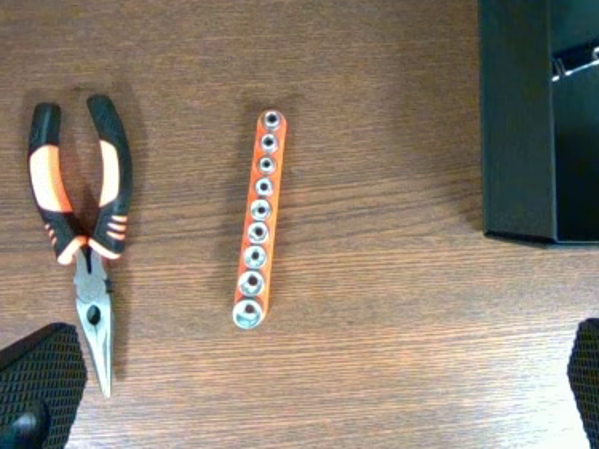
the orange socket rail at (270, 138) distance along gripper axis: 198 millimeters.
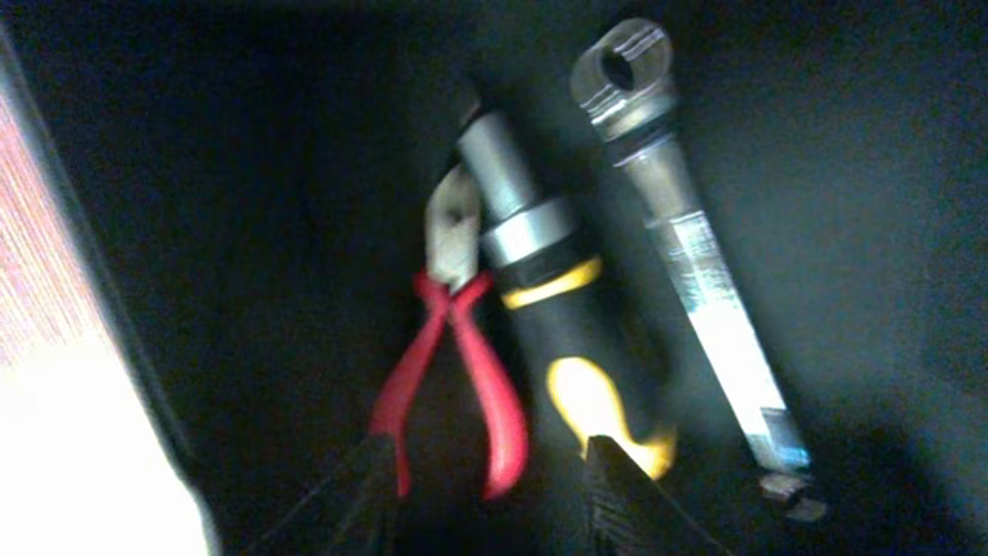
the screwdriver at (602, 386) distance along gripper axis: 37 millimeters.
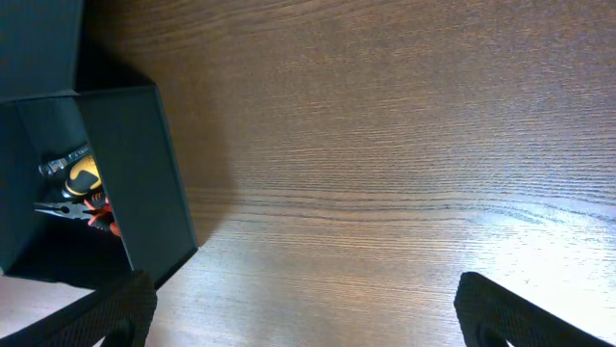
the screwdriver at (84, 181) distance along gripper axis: 216 millimeters.
